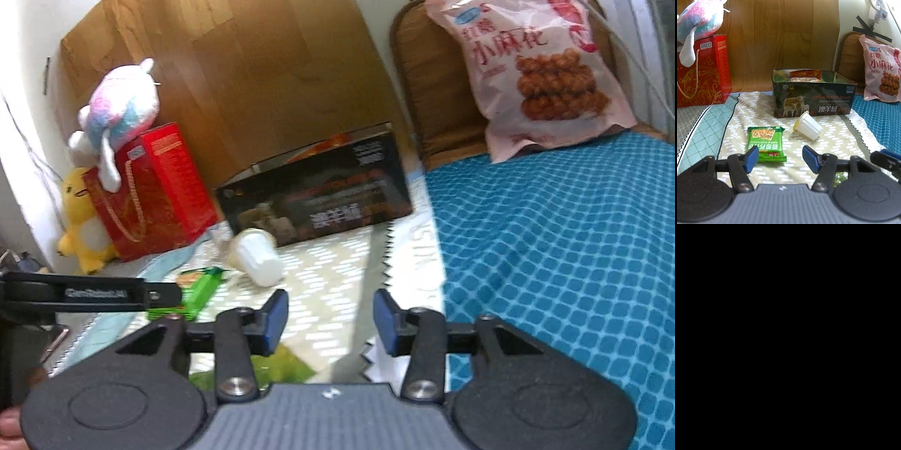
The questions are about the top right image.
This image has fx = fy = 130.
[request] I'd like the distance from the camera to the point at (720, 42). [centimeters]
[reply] That's 28.1 cm.
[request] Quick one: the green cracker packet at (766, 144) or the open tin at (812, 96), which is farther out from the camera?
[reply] I think the open tin.
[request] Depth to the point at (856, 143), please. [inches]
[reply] The depth is 9.1 in.
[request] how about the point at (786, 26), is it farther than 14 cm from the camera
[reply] yep
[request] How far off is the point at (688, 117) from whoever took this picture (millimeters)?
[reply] I'd say 268 mm.
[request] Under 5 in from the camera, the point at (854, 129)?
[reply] nope
